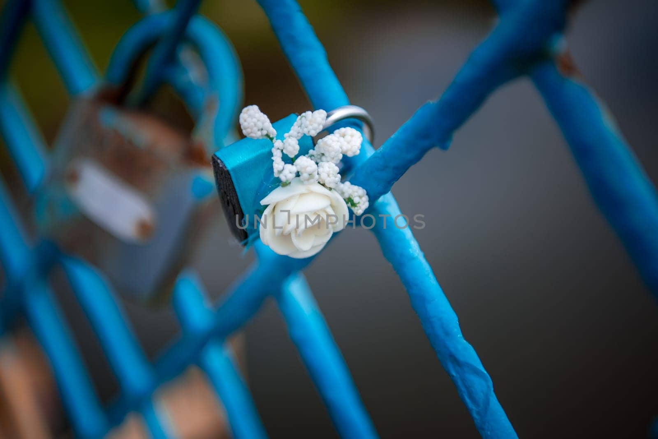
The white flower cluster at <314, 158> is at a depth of 0.149 m.
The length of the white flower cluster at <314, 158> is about 0.038 m.
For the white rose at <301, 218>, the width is 0.023 m.
